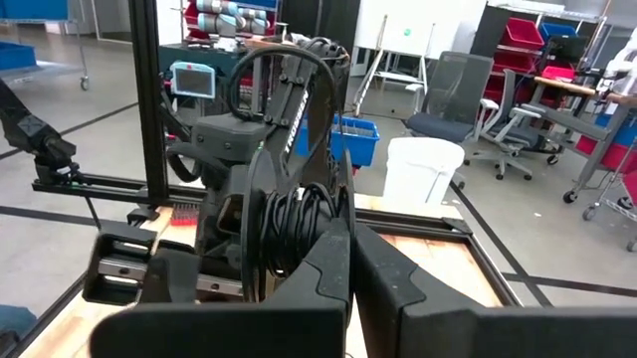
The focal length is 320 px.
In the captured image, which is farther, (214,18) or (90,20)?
(90,20)

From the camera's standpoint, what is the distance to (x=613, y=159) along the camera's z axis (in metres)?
2.647

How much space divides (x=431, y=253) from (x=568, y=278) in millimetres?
1800

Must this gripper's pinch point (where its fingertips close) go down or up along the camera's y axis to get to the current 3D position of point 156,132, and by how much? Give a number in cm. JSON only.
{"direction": "up", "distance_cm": 11.6}

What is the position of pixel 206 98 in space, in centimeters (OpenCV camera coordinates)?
(-83.4, -60.1, 236.0)

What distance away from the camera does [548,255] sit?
211.9 centimetres

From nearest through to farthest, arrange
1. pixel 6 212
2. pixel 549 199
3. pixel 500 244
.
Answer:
pixel 6 212
pixel 500 244
pixel 549 199

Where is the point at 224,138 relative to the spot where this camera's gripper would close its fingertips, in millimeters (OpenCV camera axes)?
(-92, -54, 166)

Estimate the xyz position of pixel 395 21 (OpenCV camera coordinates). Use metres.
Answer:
(0.992, -2.092, 4.205)

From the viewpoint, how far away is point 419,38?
4.285 m

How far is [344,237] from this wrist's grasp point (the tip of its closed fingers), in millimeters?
19

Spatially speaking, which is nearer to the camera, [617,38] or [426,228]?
[426,228]

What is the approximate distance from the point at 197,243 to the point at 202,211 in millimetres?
39

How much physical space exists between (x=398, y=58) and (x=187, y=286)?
4985 millimetres

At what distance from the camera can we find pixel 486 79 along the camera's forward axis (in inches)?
102.91

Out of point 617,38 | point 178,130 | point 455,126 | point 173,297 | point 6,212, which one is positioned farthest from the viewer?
point 617,38

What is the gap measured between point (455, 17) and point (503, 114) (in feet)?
5.668

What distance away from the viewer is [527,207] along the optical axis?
8.896ft

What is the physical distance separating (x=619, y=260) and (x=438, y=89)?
1825mm

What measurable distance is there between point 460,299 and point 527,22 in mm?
5014

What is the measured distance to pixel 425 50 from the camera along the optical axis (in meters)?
4.342

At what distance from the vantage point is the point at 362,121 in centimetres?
231.8

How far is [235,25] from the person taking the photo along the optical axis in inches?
89.79

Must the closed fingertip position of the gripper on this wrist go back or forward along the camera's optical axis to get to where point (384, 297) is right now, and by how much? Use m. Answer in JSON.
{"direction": "back", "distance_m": 0.041}

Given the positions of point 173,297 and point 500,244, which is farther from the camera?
point 500,244

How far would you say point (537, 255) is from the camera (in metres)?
2.103

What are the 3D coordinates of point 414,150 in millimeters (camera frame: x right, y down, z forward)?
(538, -171, 1832)
